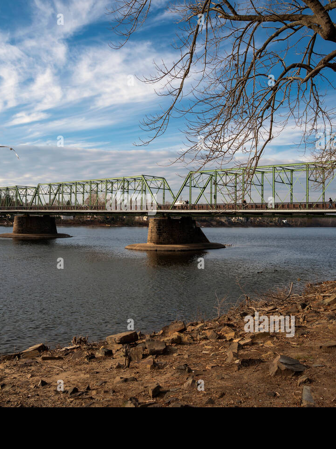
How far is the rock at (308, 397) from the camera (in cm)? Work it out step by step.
Opposite edges: (307, 385), (307, 406)
Real size ≈ 28.9 cm
Size in the image = 406 - 385 = 21 px
Focal length ≈ 350 px
Depth = focal length × real size / size in the image = 350 × 28.9 / 21 = 481.7 cm
